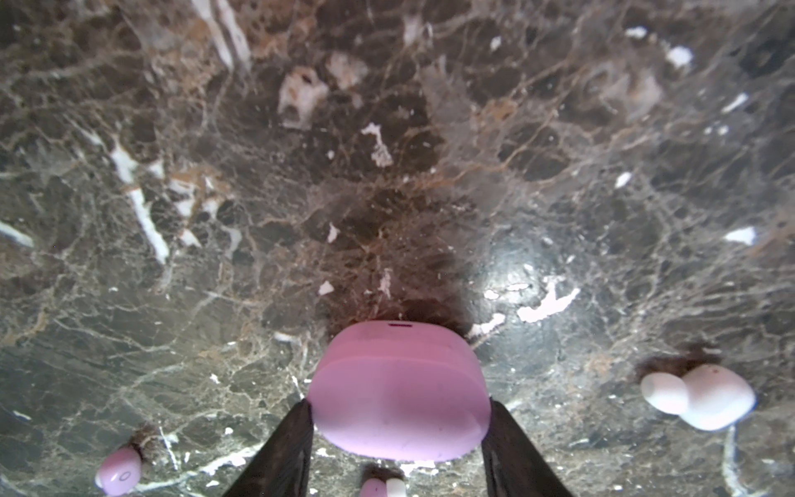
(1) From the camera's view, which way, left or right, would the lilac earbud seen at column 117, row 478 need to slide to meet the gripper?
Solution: right
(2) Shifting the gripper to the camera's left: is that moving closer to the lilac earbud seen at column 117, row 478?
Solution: yes
